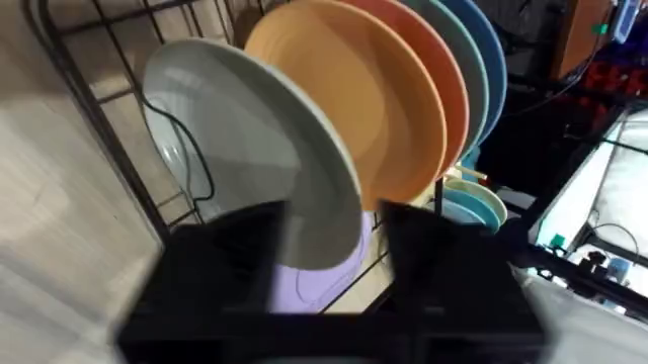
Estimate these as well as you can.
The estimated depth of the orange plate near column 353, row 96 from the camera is 282mm.
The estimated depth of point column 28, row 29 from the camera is 214mm.
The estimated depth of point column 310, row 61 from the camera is 282mm.
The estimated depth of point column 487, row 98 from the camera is 262mm.
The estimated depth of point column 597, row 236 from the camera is 2613mm.
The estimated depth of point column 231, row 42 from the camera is 301mm.
